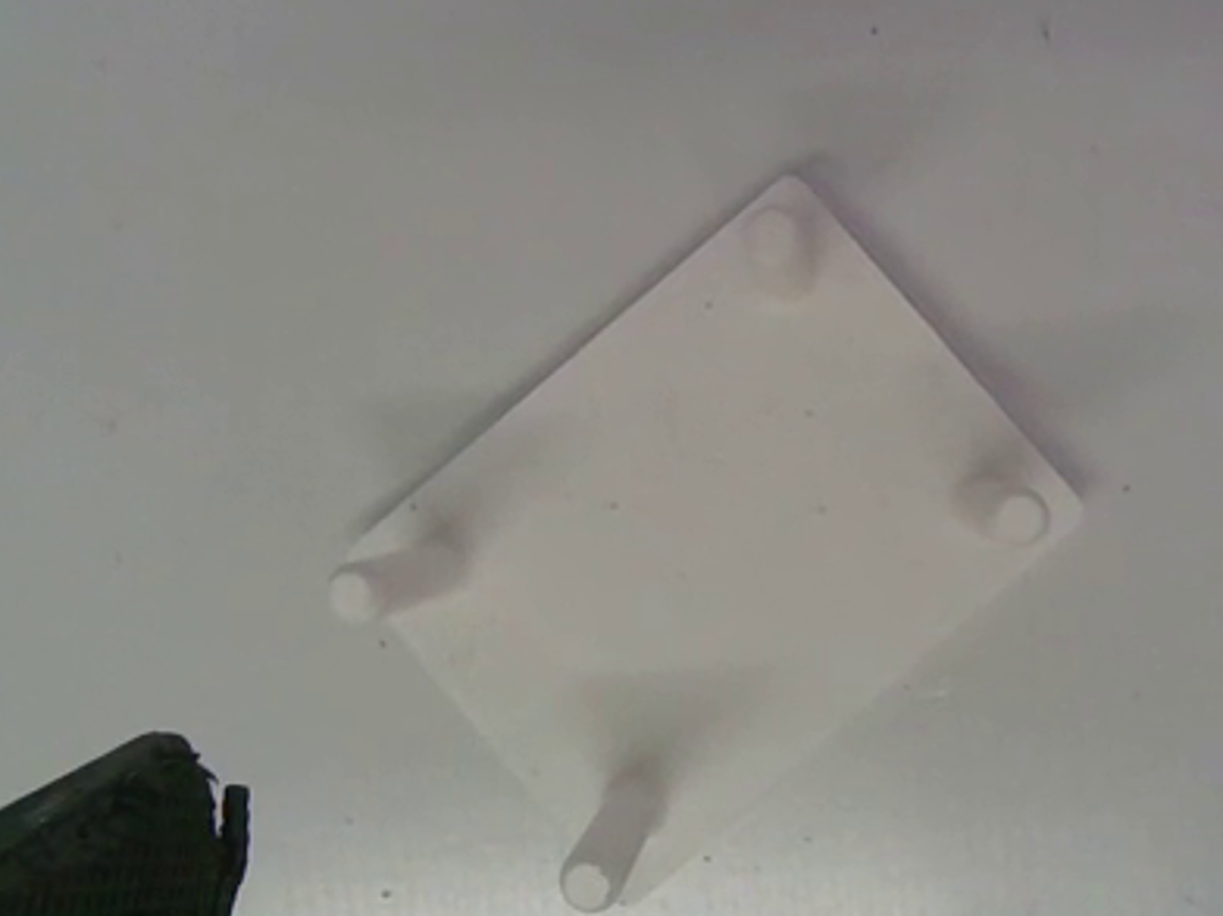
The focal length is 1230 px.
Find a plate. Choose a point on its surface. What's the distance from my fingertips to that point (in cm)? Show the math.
Where the fingertips would meet: pixel (790, 809), depth ~ 9.6 cm
Plate: pixel (717, 498), depth ~ 32.1 cm
Ahead = object depth - fingertip depth = 32.1 - 9.6 = 22.5 cm
Right of the fingertips ~ -1.8 cm
Down from the fingertips ~ -0.4 cm
Straight-line distance = sqrt(ahead**2 + right**2 + down**2) = sqrt(22.5**2 + (-1.8)**2 + (-0.4)**2) = 22.6 cm
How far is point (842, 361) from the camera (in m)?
0.32
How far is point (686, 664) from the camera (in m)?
0.32
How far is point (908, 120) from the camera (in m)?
0.33
